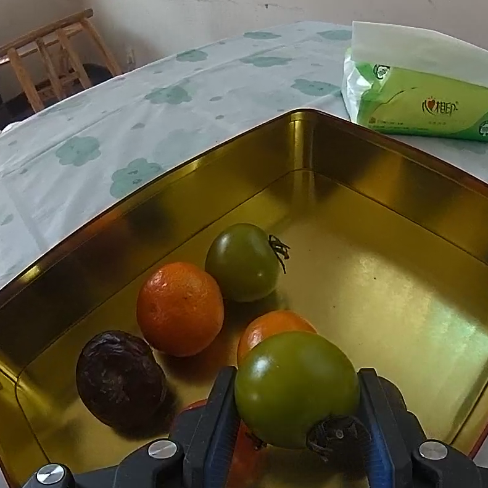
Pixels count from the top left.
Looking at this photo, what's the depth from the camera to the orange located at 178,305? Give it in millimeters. It's 149 millimeters away.
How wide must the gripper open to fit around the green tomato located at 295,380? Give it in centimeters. Around 3.4 centimeters, I'd say.
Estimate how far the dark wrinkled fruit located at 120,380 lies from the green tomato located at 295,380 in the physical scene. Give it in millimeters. They're about 78 millimeters apart.
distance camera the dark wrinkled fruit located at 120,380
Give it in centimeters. 13.4 centimeters from the camera.
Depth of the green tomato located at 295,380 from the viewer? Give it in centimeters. 9.8 centimeters, roughly.
